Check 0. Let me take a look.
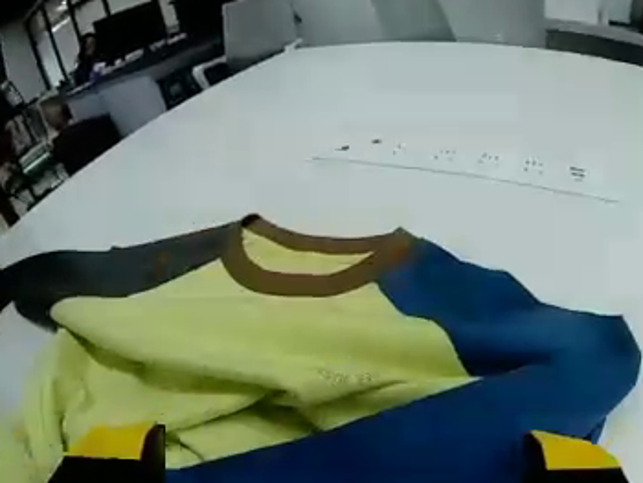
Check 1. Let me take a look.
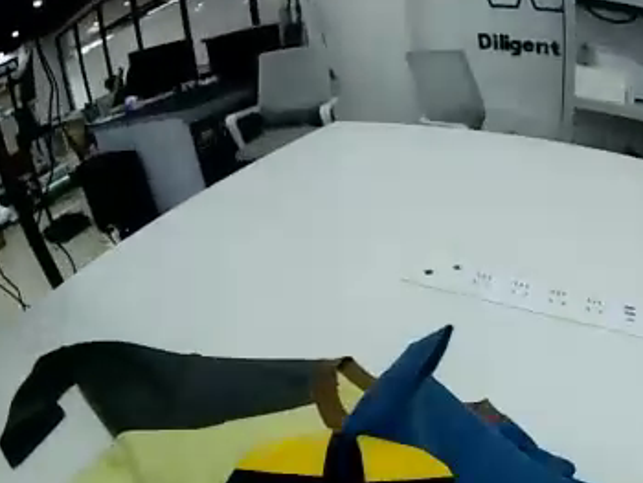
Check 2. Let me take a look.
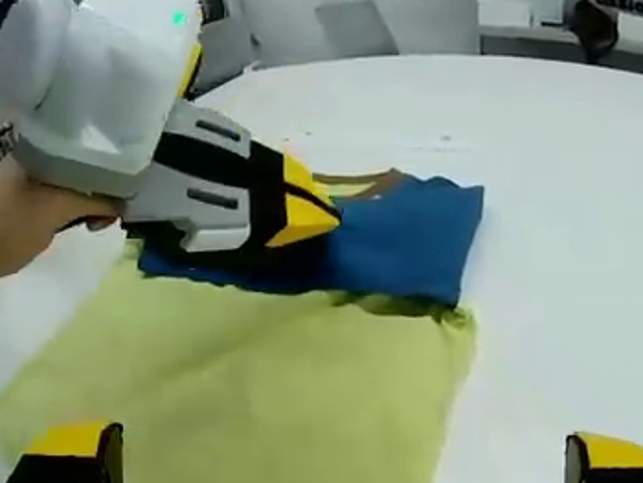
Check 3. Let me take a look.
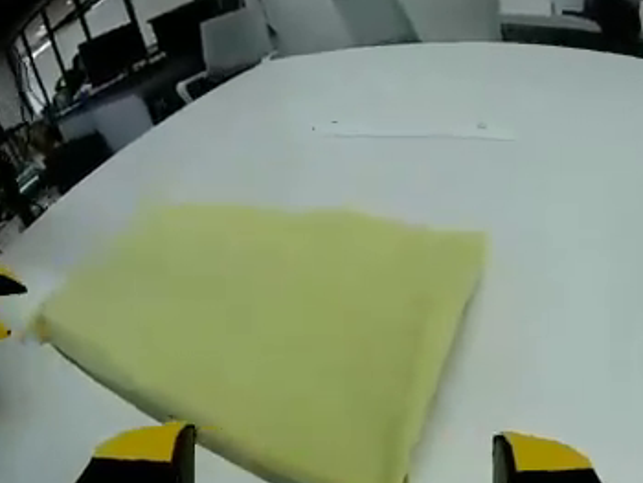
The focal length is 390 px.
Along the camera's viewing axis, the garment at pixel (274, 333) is 9.8 inches out.
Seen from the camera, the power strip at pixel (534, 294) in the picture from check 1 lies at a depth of 13.9 inches.
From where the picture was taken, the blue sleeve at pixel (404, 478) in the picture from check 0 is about 4.4 inches away.
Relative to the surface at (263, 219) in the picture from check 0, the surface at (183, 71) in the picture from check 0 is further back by 63.6 inches.
